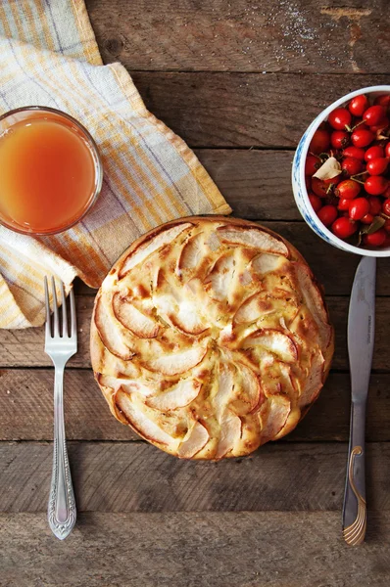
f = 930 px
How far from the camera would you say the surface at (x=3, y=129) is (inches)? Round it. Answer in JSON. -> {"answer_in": 27}
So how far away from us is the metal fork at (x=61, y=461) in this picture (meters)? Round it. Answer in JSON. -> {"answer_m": 0.71}
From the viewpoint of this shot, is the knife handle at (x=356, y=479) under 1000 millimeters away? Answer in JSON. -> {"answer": true}
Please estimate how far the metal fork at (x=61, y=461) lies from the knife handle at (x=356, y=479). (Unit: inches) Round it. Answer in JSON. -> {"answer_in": 9}
